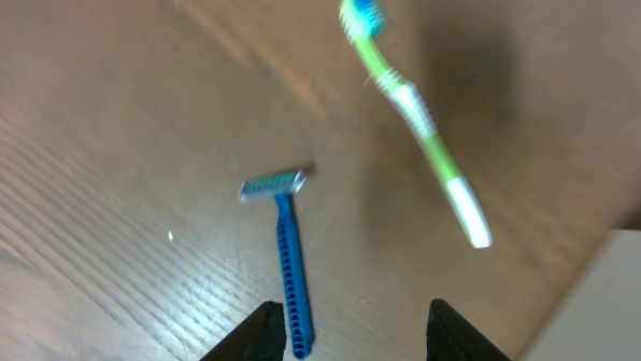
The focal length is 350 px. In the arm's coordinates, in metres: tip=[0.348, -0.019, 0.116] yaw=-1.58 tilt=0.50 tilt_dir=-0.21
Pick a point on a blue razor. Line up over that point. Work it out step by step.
Blue razor: pixel (281, 184)
Where the gripper would land: (323, 253)
Error right in the image ≈ -0.026 m
Error up in the image ≈ 0.043 m
Image right, in the arm's axes = (cos(yaw), sin(yaw)) = (cos(-1.58), sin(-1.58)) = (-0.009, -1.000)
Image up, in the arm's axes = (-sin(yaw), cos(yaw)) = (1.000, -0.009)
Move = error right × image right + error up × image up = -0.026 × (-0.009, -1.000) + 0.043 × (1.000, -0.009) = (0.043, 0.026) m
New position = tip + move = (0.348, -0.019) + (0.043, 0.026) = (0.391, 0.007) m
Distance to move = √(0.043² + 0.026²) = 0.050 m
Lined up to begin with (within 0.02 m)? 0.050 ≥ 0.02, so no
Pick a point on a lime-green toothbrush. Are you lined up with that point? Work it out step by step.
Lime-green toothbrush: pixel (414, 111)
Where the gripper would land: (323, 253)
Error right in the image ≈ 0.059 m
Error up in the image ≈ 0.093 m
Image right, in the arm's axes = (cos(yaw), sin(yaw)) = (cos(-1.58), sin(-1.58)) = (-0.009, -1.000)
Image up, in the arm's axes = (-sin(yaw), cos(yaw)) = (1.000, -0.009)
Move = error right × image right + error up × image up = 0.059 × (-0.009, -1.000) + 0.093 × (1.000, -0.009) = (0.092, -0.060) m
New position = tip + move = (0.348, -0.019) + (0.092, -0.060) = (0.440, -0.079) m
Distance to move = √(0.092² + (-0.060)²) = 0.110 m
Lined up (within 0.02 m)? 0.110 ≥ 0.02, so no
